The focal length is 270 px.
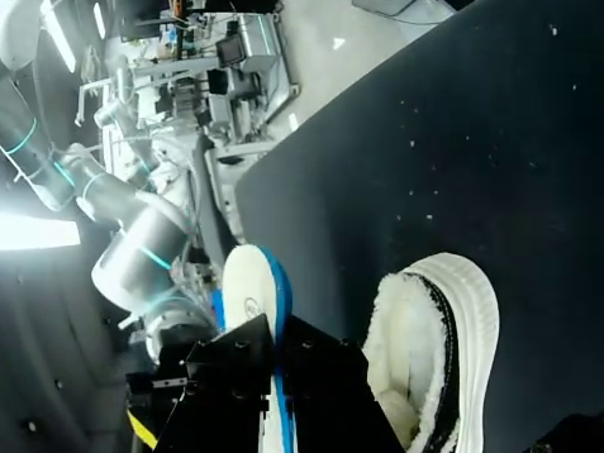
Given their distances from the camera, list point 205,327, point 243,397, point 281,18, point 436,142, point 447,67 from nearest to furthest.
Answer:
point 243,397, point 447,67, point 436,142, point 205,327, point 281,18

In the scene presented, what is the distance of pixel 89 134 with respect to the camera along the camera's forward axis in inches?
135.20

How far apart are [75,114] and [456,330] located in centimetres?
538.9

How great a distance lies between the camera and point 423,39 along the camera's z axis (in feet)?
0.42

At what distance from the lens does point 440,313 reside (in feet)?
0.40

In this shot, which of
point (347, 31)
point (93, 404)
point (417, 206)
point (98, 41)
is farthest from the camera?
point (98, 41)

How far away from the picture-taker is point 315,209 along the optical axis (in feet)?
1.03

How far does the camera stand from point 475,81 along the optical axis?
110 millimetres

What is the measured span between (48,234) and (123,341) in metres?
3.10

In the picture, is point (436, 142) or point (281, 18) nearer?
point (436, 142)

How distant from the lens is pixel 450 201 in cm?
15.2

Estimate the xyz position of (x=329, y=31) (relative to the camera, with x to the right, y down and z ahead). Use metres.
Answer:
(0.182, -1.064, 1.177)

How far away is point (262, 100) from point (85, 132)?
3.82m

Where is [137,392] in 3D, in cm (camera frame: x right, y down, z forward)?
(-13.0, 13.9, 15.7)

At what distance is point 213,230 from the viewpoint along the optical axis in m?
1.31

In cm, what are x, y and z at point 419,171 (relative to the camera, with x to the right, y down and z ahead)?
(8.2, -3.7, 17.0)

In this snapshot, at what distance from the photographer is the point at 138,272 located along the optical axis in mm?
318

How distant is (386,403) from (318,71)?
1.60 metres

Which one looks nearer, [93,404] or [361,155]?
[361,155]

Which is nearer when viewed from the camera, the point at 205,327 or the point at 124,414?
the point at 205,327

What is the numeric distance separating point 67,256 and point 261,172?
4.09 meters

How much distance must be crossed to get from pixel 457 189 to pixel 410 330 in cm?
11.0

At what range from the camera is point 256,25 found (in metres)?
1.49
